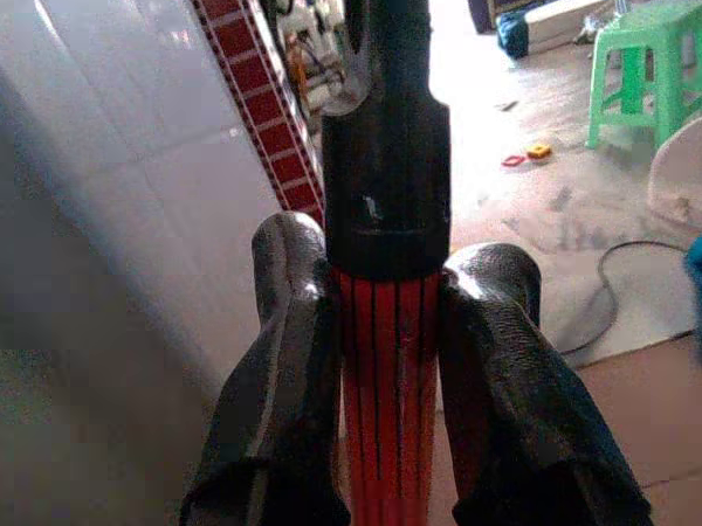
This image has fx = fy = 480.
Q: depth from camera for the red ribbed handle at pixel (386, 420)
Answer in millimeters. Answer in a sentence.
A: The red ribbed handle at pixel (386, 420) appears at a camera distance of 100 millimeters.
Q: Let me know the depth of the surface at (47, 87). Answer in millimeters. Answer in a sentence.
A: The picture puts the surface at (47, 87) at a depth of 635 millimeters.
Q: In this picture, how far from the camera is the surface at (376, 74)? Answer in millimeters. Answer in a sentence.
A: From the lens, the surface at (376, 74) is about 68 millimeters away.
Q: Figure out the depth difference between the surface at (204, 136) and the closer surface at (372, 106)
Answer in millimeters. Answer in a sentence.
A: From the camera, the surface at (204, 136) is more distant than the surface at (372, 106) by 613 millimeters.
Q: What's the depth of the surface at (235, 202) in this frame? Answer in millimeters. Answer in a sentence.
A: The scene depth at the surface at (235, 202) is 737 millimeters.
